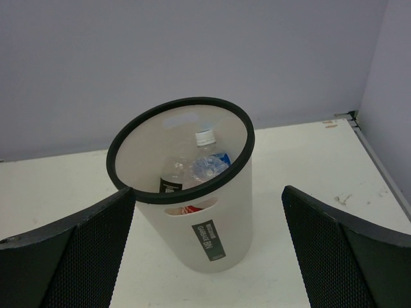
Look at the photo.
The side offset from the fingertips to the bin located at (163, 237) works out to 2.7 inches to the left.
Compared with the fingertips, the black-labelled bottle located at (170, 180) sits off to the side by 2.5 inches to the left.
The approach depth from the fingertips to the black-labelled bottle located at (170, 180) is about 6.1 inches.
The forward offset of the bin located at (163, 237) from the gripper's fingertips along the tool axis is 2.6 inches.
